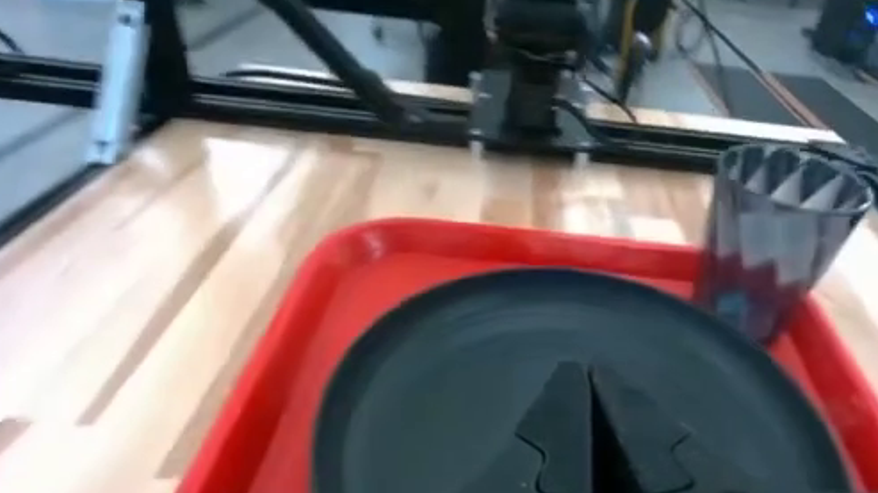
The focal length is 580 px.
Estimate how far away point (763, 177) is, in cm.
38.7
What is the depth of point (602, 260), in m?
0.438
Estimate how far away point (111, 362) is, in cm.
32.2
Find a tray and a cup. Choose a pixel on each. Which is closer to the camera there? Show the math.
Tray: pixel (382, 258), depth ≈ 42.3 cm
Cup: pixel (757, 285), depth ≈ 36.2 cm
Depths: 36.2 < 42.3
Answer: cup
